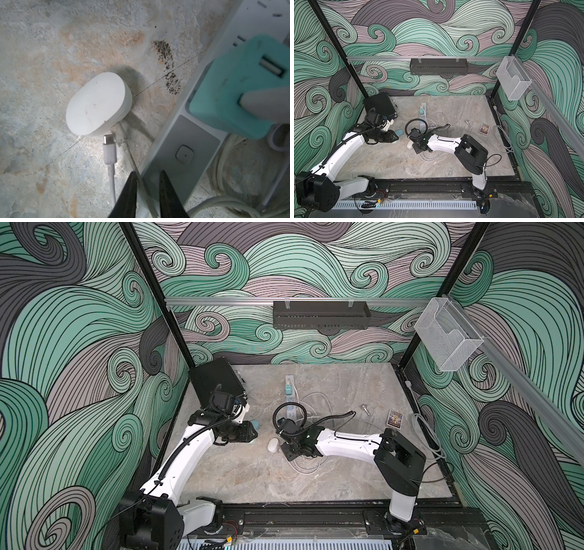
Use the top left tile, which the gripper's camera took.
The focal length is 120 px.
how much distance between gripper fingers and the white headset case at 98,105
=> 0.065 metres
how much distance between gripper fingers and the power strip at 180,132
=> 0.043 metres
